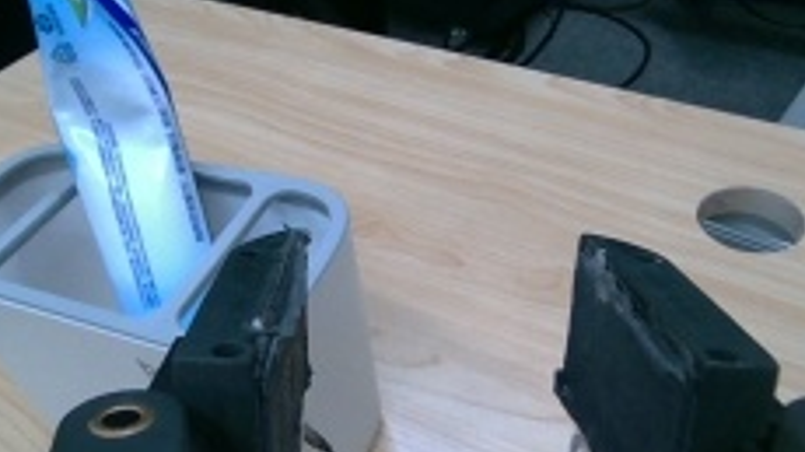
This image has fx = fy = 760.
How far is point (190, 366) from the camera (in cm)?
7.3
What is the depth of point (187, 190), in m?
0.260
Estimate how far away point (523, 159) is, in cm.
43.4
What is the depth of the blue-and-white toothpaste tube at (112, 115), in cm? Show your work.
True size ≈ 4.0 cm
Edge pixels: (59, 133), (169, 97)
Apparent size = sqrt((169 - 59)^2 + (133 - 97)^2) = 116 px
Depth = focal length * true size / apparent size = 760 * 4.0 / 116 = 26.2 cm
